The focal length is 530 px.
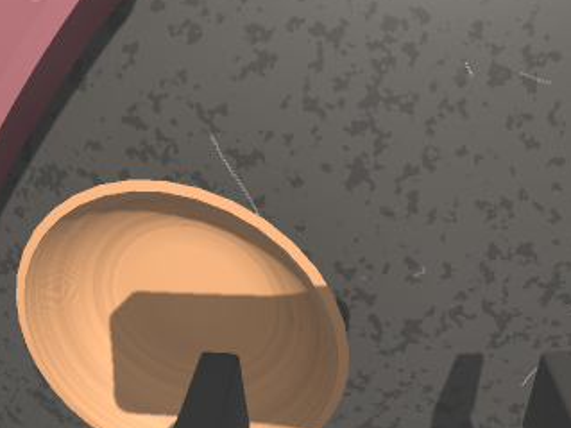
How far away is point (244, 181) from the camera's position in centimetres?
16.0

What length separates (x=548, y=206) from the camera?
0.496ft

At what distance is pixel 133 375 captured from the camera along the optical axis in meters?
0.181

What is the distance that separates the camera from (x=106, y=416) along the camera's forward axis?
0.171 metres

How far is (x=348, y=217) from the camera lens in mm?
160

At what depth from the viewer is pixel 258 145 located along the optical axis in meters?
0.155
